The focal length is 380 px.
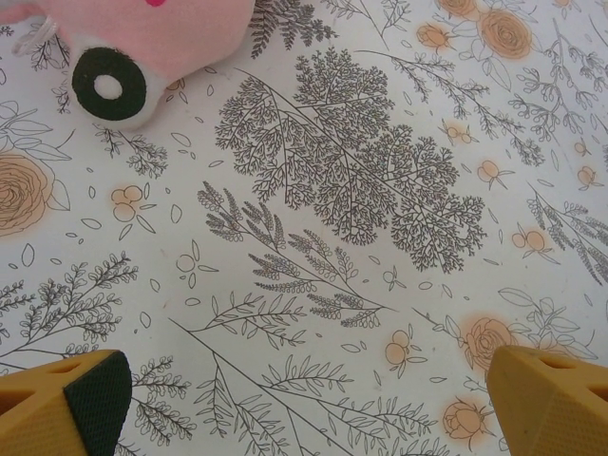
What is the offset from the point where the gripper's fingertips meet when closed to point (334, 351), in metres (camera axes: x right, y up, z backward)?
(0.014, -0.023, -0.080)

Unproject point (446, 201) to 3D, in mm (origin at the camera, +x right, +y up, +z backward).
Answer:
(81, 15, -206)

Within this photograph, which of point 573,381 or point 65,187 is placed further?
point 65,187

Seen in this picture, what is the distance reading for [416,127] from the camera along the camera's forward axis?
21.5 centimetres

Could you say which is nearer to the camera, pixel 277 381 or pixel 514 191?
pixel 277 381

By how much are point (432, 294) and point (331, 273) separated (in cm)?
5.4

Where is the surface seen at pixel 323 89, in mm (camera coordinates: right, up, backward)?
(13, 78, -210)

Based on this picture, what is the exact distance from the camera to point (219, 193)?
0.183 metres

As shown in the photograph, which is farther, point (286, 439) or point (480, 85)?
point (480, 85)

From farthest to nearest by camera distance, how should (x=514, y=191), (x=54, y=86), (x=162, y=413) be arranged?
(x=514, y=191)
(x=54, y=86)
(x=162, y=413)

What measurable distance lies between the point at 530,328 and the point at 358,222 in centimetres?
10.8

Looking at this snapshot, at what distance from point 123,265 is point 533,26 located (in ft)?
0.987

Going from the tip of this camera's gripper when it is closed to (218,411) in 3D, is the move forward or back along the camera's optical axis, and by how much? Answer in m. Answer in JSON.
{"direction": "forward", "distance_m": 0.065}

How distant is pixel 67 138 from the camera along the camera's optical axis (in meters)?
0.175

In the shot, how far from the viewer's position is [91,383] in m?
0.079

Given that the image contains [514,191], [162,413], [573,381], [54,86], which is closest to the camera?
[573,381]

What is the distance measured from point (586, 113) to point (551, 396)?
0.249 metres

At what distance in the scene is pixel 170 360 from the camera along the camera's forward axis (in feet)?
0.524

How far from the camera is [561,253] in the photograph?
21.2cm

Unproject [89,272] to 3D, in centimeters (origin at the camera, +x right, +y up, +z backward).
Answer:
(-9.2, -1.9, -16.3)

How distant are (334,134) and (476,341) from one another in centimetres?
13.0

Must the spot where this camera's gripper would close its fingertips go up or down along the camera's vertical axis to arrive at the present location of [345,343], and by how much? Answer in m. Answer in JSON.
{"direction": "down", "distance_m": 0.019}

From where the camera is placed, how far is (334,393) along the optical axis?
169 mm

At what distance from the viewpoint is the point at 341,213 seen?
0.193 metres

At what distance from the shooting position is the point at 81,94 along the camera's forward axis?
15.2cm

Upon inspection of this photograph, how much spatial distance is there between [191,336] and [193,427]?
0.121ft

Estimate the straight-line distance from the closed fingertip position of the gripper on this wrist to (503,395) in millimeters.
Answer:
47
